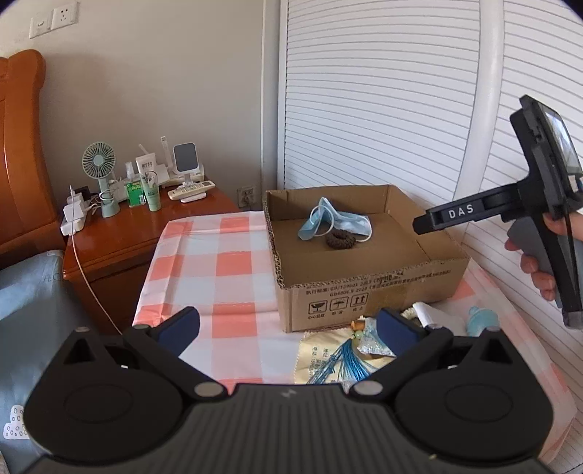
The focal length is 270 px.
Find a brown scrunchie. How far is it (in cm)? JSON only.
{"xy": [339, 240], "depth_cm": 41.9}
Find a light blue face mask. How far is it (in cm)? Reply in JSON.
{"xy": [336, 221], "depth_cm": 46.2}
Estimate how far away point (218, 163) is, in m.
1.00
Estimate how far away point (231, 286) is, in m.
0.37
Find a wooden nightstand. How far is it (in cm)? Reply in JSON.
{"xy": [120, 240], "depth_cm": 55.4}
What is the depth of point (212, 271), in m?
0.40
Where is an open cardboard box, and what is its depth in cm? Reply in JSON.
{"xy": [368, 288], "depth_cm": 28.5}
